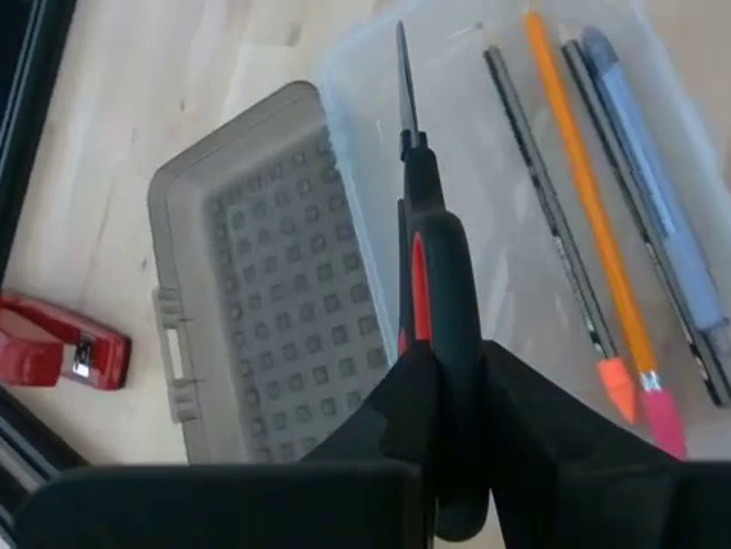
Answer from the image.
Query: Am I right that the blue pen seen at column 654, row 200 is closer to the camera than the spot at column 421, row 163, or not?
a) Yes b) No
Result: b
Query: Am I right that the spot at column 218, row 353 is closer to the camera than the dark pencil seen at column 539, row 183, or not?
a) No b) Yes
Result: a
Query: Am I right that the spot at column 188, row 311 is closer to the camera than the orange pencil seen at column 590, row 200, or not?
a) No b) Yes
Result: a
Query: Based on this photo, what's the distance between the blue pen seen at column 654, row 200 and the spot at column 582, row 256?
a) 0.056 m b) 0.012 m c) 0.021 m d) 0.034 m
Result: d
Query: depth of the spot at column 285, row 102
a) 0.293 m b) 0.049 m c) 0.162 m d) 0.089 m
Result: a
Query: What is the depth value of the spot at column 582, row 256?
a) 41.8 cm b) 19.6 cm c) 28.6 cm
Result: b
